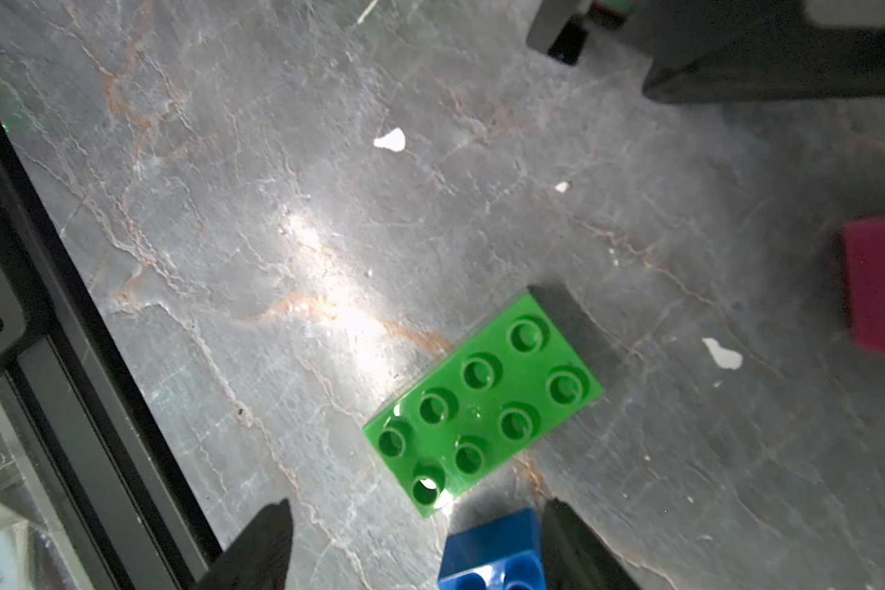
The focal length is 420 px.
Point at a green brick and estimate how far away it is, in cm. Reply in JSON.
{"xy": [514, 383], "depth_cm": 11.7}
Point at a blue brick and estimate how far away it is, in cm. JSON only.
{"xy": [489, 575], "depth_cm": 12.4}
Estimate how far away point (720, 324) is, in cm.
12.1
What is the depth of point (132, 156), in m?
0.162
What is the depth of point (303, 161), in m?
0.145
